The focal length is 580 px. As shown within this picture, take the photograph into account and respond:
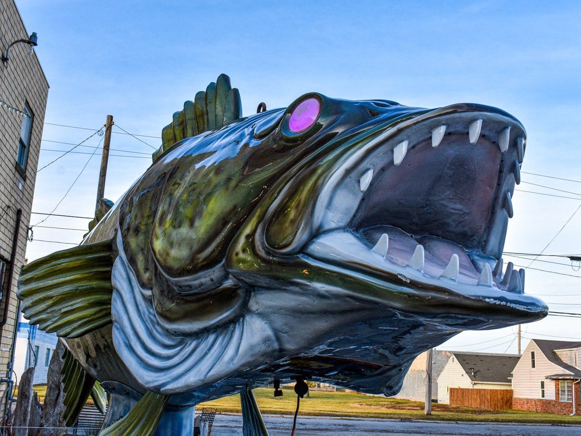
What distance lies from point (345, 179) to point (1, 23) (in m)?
10.6

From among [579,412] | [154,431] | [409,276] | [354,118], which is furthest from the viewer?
[579,412]

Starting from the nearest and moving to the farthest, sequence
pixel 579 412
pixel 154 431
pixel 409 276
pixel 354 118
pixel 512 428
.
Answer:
pixel 409 276
pixel 354 118
pixel 154 431
pixel 512 428
pixel 579 412

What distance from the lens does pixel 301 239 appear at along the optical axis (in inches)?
63.0

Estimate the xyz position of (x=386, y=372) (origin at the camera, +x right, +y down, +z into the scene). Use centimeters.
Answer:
(35, 56, 212)

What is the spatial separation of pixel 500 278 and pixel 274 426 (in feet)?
52.1

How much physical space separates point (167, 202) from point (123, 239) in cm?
37

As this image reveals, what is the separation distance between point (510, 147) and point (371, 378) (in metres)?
0.98

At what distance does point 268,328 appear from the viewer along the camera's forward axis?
5.67 ft

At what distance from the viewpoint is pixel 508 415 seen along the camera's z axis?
3084 centimetres

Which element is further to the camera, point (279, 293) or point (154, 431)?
point (154, 431)

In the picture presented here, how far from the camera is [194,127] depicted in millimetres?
2892

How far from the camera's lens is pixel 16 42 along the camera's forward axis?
10.6 metres

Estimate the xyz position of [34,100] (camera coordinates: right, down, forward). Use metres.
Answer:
(-5.64, -2.59, 12.69)

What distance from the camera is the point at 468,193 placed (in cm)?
179

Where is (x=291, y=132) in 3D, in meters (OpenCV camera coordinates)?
(0.00, -0.27, 1.84)

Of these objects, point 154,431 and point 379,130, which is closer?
point 379,130

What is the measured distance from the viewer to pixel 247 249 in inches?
67.7

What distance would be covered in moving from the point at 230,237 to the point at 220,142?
0.48 meters

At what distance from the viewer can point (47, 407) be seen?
936 cm

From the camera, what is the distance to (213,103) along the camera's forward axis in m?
2.83

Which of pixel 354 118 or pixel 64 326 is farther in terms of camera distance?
pixel 64 326

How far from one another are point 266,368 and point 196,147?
0.89m
